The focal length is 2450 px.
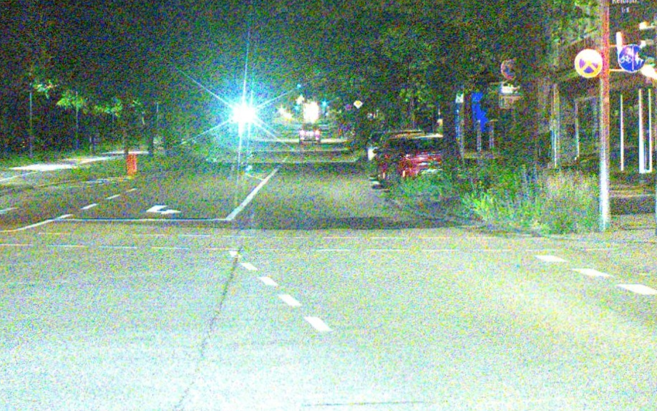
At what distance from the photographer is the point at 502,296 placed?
930 inches

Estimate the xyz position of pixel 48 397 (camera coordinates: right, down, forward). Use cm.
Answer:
(-160, 109, 1400)

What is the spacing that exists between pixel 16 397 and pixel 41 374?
129 centimetres

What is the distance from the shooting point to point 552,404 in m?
13.9

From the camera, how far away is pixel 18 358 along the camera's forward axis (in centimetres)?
1628

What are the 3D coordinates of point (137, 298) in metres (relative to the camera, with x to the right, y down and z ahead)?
(-1.75, 0.85, 22.46)

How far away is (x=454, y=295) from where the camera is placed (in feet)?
77.2

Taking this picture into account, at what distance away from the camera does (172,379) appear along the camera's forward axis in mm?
14952

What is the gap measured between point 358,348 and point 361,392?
305cm

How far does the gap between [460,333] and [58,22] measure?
52681 mm

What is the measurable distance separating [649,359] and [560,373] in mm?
1275

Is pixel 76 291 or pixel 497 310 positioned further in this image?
pixel 76 291

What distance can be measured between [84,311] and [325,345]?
3.66 metres

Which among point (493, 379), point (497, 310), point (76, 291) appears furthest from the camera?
point (76, 291)

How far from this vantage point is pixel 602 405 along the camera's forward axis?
1389 cm

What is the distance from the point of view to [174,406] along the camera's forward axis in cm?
1352

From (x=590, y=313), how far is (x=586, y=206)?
1556cm

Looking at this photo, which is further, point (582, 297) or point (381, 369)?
point (582, 297)

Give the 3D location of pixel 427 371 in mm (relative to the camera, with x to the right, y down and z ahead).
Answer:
(629, 1053, 15702)

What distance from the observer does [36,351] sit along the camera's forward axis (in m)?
16.8

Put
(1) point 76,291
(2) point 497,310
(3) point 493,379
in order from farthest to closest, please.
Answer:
(1) point 76,291 > (2) point 497,310 > (3) point 493,379

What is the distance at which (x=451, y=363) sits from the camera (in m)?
16.3

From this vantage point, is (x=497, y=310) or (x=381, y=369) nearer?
(x=381, y=369)
